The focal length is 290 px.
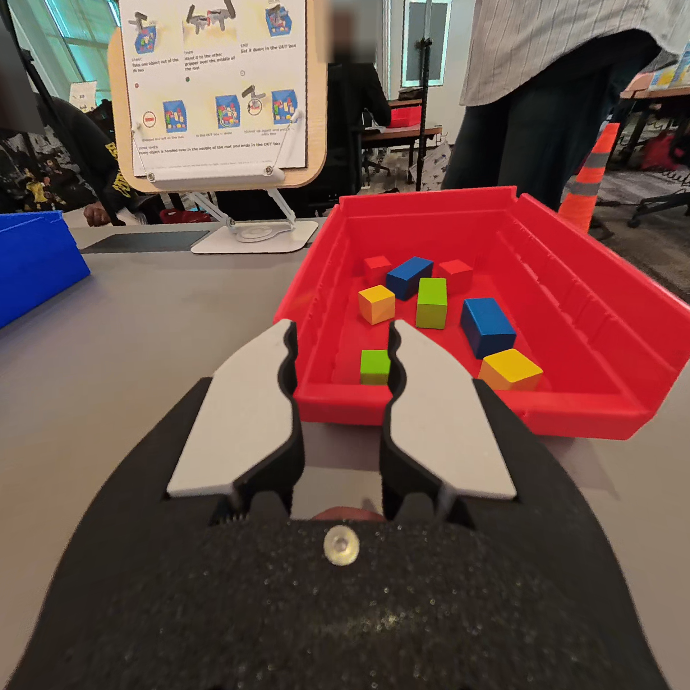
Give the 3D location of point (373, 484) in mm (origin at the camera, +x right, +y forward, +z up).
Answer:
(19, 192, -92)

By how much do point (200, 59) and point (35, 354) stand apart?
0.46 meters

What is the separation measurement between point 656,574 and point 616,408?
8.2 centimetres

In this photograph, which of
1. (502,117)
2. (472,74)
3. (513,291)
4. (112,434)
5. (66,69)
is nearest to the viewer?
(112,434)

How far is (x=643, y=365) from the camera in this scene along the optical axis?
6.41 inches

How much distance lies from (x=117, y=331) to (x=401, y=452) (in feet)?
1.39

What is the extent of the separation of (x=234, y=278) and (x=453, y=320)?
33.4 centimetres

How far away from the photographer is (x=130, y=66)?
1.431 feet

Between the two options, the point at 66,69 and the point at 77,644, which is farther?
the point at 66,69

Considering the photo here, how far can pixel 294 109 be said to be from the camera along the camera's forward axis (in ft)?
1.34

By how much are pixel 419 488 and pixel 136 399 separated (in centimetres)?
29.4

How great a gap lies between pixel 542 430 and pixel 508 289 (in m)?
0.20

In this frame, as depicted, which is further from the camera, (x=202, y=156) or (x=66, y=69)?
(x=66, y=69)

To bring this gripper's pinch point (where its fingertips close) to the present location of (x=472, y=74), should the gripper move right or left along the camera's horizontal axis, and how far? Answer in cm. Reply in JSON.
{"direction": "right", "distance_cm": 32.0}

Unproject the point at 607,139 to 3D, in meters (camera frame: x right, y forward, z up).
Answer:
(1.197, 1.320, 0.938)

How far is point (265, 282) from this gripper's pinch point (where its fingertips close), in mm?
325

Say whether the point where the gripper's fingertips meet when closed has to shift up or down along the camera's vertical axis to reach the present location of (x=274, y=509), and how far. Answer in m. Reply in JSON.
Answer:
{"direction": "down", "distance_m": 0.042}

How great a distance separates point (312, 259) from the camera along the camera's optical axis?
0.24 metres

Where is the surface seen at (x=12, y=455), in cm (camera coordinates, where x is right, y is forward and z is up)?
(-26.9, 23.4, -8.9)

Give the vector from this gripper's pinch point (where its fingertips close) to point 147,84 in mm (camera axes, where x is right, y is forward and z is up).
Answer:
(-298, 294, 384)

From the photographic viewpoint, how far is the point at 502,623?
0.04 m

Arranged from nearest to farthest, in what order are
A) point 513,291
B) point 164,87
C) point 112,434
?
point 112,434, point 513,291, point 164,87

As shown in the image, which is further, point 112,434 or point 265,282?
point 265,282

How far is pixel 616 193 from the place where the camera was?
2.73 meters

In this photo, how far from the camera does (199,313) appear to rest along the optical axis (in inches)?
14.99

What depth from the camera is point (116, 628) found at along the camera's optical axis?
0.133 ft

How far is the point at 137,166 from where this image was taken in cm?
45.7
